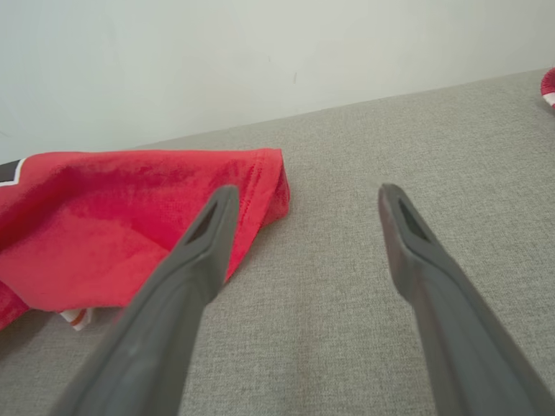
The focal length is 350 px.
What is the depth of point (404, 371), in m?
0.152
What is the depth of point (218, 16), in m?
0.511
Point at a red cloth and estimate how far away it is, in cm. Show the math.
Location: (47, 237)
Opposite edges: (22, 160), (79, 307)
Apparent size = √((79 − 22)² + (307 − 160)²) = 158 px
Actual size ≈ 8.5 cm
Depth = focal length × actual size ÷ apparent size = 350 × 8.5 ÷ 158 = 18.8 cm
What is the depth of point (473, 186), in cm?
23.4
